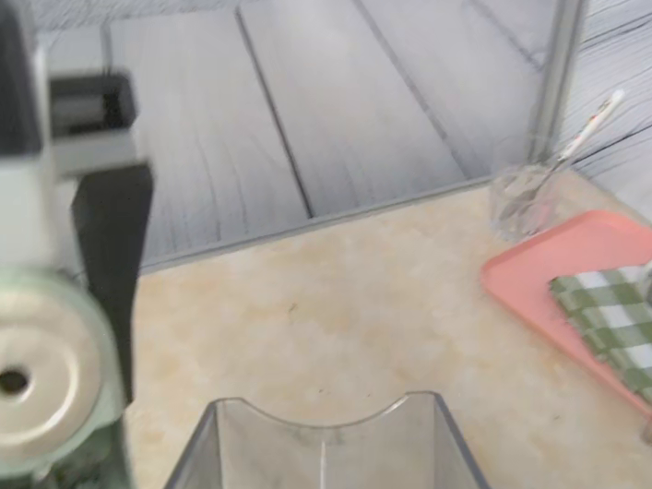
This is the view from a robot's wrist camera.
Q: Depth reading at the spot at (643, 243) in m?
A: Approx. 0.666 m.
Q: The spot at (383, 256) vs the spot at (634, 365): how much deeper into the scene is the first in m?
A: Approx. 0.132 m.
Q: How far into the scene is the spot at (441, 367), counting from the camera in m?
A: Approx. 0.535 m.
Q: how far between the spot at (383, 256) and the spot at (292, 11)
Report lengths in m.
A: Approx. 0.259 m.
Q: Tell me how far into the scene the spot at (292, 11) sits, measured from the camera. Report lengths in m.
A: Approx. 0.658 m.
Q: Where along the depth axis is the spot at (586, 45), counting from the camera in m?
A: Approx. 0.783 m.
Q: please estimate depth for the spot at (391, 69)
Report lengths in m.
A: Approx. 0.731 m.
